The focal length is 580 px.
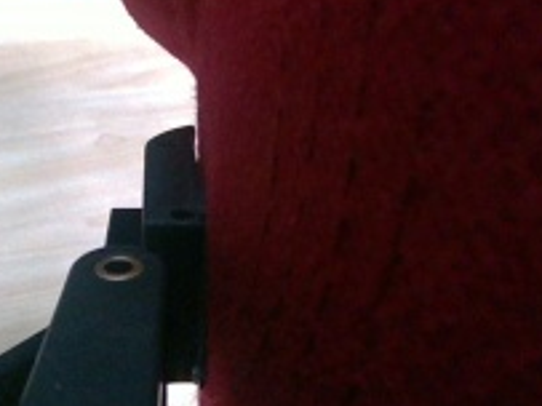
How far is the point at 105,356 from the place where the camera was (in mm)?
64

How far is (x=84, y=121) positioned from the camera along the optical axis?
343mm

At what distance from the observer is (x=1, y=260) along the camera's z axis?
0.256 m

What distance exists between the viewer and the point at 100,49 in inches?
15.85

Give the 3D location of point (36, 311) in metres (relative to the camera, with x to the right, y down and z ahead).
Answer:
(-0.104, 0.049, 0.248)

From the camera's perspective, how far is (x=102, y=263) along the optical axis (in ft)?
0.258

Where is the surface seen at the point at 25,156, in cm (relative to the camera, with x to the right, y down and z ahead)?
(-13.7, -2.5, 30.4)

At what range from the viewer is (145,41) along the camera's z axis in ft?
1.423

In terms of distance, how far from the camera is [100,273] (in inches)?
3.02

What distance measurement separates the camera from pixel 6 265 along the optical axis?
0.838ft

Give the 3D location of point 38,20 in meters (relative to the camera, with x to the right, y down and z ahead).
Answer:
(-0.171, -0.135, 0.399)

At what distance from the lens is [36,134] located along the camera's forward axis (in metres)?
0.319
